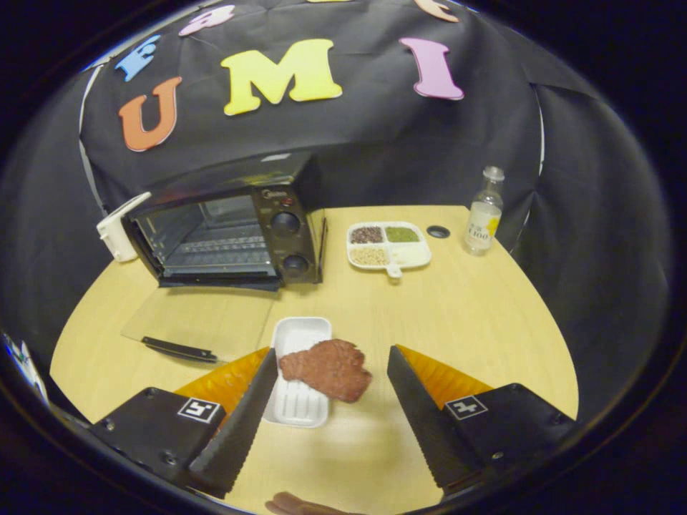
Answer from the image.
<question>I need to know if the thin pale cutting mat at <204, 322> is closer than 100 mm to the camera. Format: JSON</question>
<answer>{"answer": false}</answer>
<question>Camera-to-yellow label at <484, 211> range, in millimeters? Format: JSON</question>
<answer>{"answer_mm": 362}</answer>
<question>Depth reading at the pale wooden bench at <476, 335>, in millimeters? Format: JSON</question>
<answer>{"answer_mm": 270}</answer>
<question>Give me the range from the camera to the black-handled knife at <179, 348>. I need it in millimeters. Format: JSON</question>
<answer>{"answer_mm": 220}</answer>
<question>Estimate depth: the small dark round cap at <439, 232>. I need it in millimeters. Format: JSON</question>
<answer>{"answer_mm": 504}</answer>
